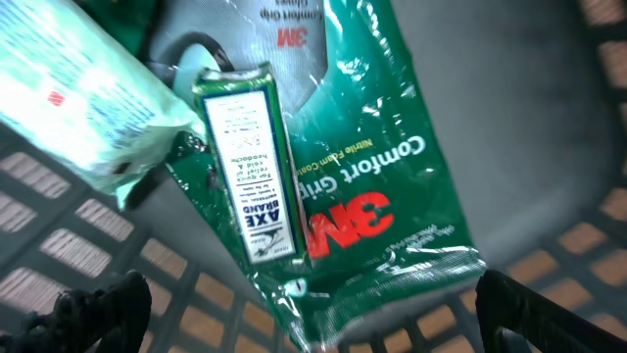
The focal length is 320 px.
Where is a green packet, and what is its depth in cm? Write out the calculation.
Position in the image: (370, 248)
Endpoints: (215, 229), (430, 125)
Size in the image = √((430 − 215)² + (229 − 125)²) = 239 px
Physical size ≈ 12.9 cm
Distance = focal length × physical size / size in the image = 320 × 12.9 / 239 = 17.3 cm
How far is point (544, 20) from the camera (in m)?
0.148
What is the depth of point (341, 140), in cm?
16.0
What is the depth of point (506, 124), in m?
0.173
